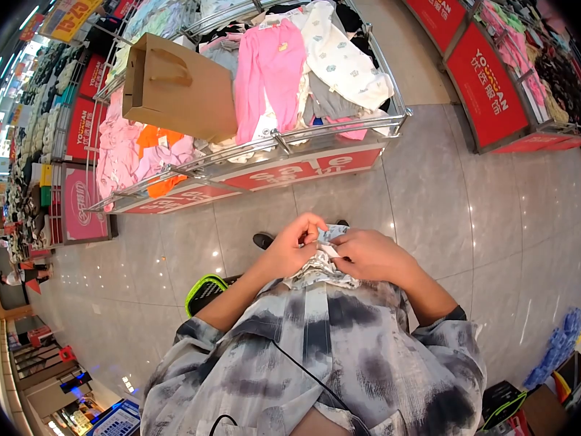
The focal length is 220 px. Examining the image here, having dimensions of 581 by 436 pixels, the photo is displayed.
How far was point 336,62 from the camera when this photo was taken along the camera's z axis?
586 mm

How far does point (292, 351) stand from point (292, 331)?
33 mm

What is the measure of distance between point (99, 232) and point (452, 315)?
2.45 metres

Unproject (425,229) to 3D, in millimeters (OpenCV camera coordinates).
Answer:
(872, 71, 1244)

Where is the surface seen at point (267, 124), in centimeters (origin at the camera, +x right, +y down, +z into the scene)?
(-7.4, -30.2, 67.4)

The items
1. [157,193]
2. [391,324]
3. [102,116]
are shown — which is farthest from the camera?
[102,116]

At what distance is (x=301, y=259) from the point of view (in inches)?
13.54

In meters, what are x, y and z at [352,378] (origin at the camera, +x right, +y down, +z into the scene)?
(0.065, 0.166, 0.180)

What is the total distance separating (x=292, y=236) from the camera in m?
0.34

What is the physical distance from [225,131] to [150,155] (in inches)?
14.96

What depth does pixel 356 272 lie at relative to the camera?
0.33 m

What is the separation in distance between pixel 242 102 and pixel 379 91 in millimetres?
451

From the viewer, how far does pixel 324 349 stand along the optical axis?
0.720 ft

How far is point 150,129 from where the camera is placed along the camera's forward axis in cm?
79.0

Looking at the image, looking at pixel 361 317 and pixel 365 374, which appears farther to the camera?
pixel 361 317

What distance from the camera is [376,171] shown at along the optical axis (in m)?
1.27

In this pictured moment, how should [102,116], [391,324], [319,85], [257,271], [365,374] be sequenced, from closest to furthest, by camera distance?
[365,374]
[391,324]
[257,271]
[319,85]
[102,116]

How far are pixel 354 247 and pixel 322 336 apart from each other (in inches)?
5.57

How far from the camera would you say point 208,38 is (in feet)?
2.38

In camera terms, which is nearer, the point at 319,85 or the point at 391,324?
the point at 391,324

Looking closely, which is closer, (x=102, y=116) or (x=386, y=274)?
(x=386, y=274)

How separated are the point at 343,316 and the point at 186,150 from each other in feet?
2.50

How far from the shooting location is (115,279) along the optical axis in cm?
192.1
